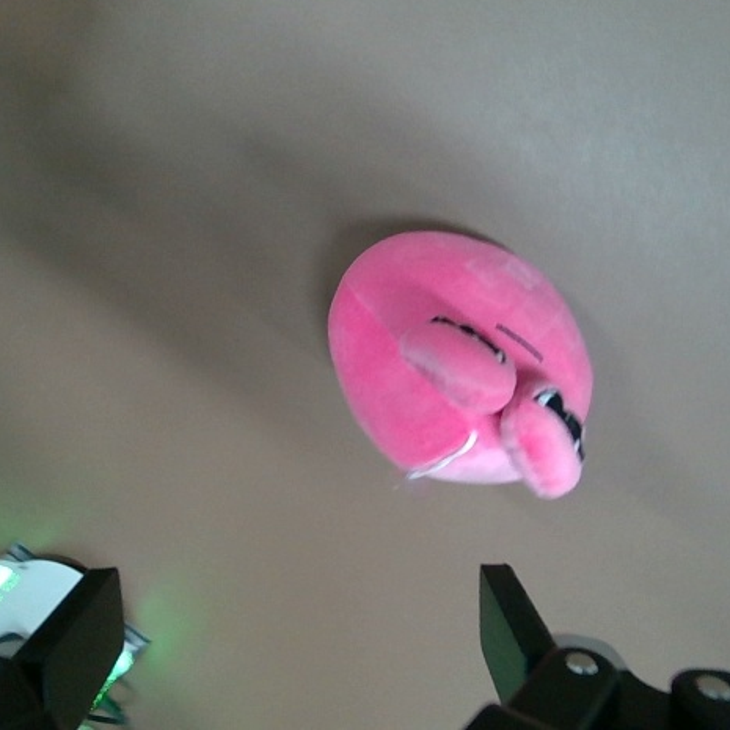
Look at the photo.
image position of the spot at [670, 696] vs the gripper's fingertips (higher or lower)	lower
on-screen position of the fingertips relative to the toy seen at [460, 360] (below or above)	below
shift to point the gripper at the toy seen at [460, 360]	0.068 meters right, 0.043 meters up
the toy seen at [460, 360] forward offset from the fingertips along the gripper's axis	0.127 meters
